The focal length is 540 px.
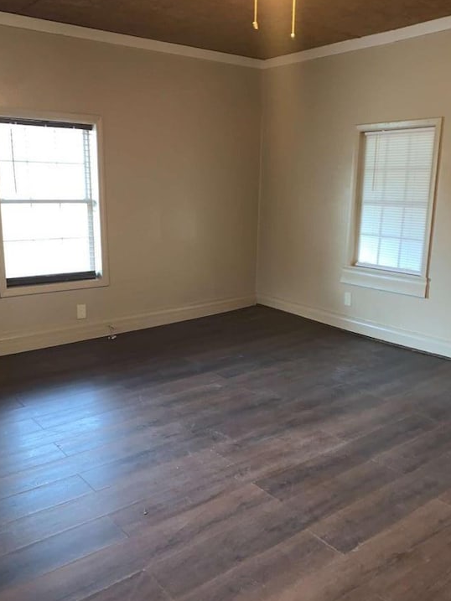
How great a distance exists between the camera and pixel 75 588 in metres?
2.05

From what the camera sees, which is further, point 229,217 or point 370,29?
point 229,217

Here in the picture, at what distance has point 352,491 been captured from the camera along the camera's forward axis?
2684 millimetres

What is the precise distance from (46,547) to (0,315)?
9.15 ft

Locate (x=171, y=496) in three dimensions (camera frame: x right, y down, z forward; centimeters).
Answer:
(-26, 96, 264)

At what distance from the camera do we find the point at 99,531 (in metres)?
2.38

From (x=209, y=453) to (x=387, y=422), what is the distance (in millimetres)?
1190

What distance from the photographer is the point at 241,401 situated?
3771mm

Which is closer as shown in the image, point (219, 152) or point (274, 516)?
point (274, 516)

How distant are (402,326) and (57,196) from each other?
10.9 feet

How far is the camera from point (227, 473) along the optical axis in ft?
9.36

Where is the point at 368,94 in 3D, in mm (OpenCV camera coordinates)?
(1309, -1886, 4999)

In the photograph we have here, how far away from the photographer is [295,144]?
577cm

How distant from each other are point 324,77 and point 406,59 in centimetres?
93

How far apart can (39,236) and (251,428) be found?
8.72ft

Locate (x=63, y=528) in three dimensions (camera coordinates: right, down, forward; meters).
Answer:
(-0.72, 1.01, 2.40)

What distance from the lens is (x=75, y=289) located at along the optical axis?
503 cm

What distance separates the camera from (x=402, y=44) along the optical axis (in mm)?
4645

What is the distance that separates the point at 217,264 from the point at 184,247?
1.67 ft

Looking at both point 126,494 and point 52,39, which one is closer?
point 126,494

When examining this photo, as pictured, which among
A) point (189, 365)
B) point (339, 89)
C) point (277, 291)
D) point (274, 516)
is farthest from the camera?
point (277, 291)

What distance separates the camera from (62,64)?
15.3ft

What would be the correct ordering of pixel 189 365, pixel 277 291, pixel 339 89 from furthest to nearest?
1. pixel 277 291
2. pixel 339 89
3. pixel 189 365
